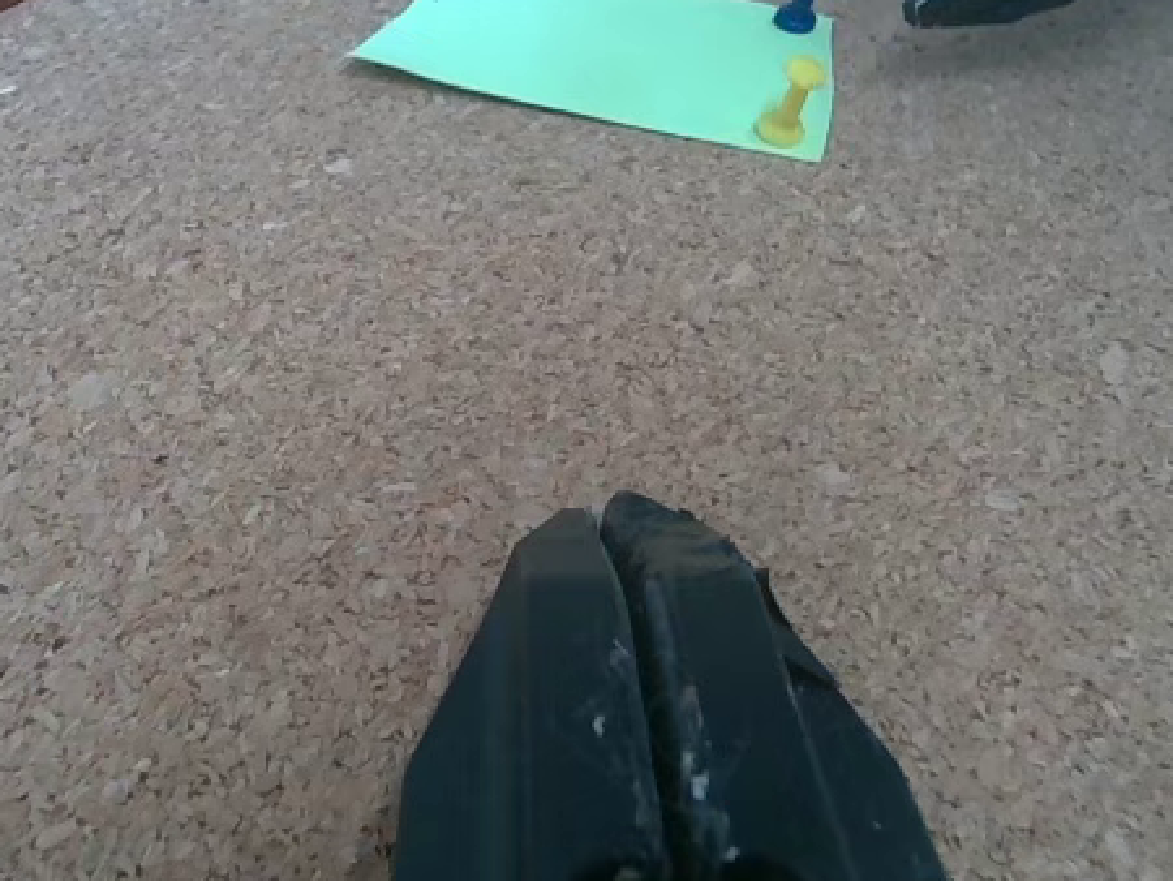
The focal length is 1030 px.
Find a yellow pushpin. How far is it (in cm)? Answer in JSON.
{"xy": [778, 126], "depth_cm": 16.0}
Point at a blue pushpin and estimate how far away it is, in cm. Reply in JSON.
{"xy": [796, 16], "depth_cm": 18.4}
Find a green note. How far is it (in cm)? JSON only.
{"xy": [673, 61], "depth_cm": 17.6}
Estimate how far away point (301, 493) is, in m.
0.11
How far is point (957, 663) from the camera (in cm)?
10.0
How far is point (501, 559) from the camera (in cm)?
10.6
